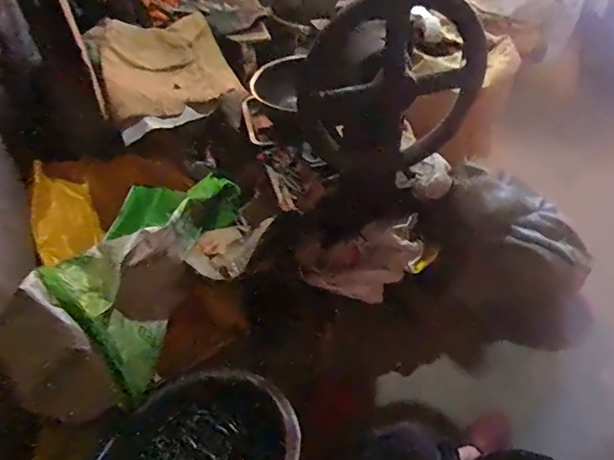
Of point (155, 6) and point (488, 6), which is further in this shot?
point (488, 6)

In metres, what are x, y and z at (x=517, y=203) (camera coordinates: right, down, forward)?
(0.503, -0.064, 1.131)

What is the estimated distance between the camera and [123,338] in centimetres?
92.7

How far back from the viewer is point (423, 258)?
1.108 metres

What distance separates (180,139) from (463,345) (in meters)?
0.915

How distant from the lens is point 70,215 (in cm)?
119.7

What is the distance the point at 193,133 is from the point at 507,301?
0.942m

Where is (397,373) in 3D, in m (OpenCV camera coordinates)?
(0.227, 0.358, 1.180)

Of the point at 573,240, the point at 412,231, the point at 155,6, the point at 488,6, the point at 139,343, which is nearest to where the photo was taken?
the point at 139,343

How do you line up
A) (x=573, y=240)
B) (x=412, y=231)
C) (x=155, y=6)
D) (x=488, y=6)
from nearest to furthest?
1. (x=412, y=231)
2. (x=573, y=240)
3. (x=155, y=6)
4. (x=488, y=6)

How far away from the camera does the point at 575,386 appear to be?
1.194 metres

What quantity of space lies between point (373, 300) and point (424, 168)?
34.2 centimetres

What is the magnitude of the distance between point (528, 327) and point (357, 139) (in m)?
0.682

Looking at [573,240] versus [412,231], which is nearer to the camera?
[412,231]

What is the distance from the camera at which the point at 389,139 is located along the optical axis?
98.5 cm

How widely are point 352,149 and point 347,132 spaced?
3.7cm

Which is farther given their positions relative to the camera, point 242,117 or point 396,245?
point 242,117

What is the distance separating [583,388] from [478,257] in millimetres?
425

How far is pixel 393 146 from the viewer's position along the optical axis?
992 mm

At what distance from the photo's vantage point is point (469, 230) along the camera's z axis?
113.9 centimetres

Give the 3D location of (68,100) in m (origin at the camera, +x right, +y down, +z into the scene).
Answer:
(-0.634, -0.343, 1.259)

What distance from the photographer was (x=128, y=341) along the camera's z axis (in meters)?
0.945

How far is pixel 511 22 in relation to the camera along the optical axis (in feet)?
7.011
